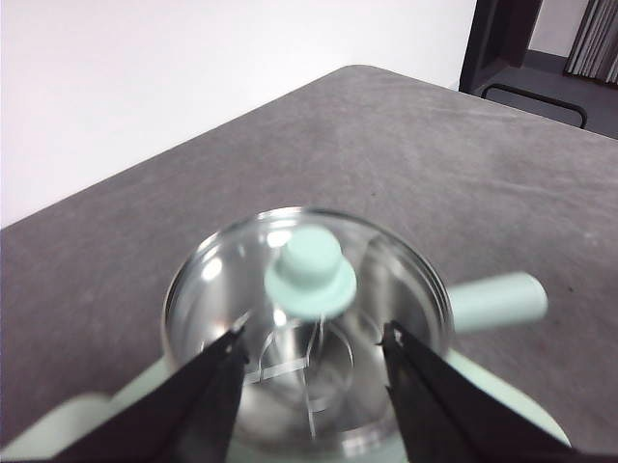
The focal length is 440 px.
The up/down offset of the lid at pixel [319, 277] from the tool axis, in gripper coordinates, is 1 in down.
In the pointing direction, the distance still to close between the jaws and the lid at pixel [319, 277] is 4 in.
